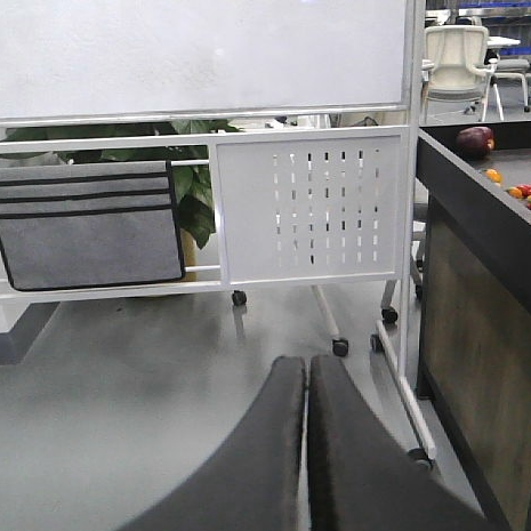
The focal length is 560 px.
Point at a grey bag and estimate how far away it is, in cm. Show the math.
Location: (88, 225)
Edges: (79, 165), (86, 287)
Size in pixels = √((86 − 79)² + (287 − 165)²) = 122 px
True size ≈ 29.7 cm
Depth = focal length × true size / size in pixels = 560 × 29.7 / 122 = 136.3 cm
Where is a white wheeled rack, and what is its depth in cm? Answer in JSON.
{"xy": [314, 202], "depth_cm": 134.8}
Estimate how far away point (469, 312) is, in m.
1.179
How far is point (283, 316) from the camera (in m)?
2.094
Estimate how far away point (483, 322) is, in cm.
110.7
